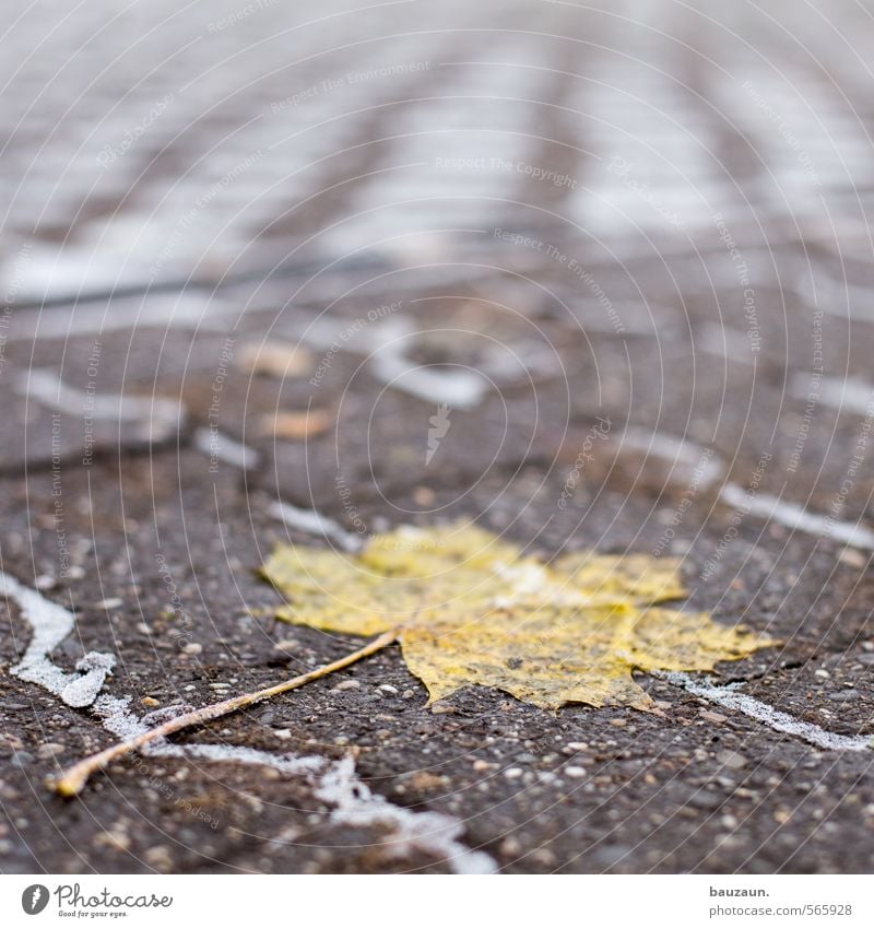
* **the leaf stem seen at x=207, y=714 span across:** 0.3 cm
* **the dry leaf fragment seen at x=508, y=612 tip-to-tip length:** 12.3 cm
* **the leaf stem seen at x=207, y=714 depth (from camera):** 35.4 cm
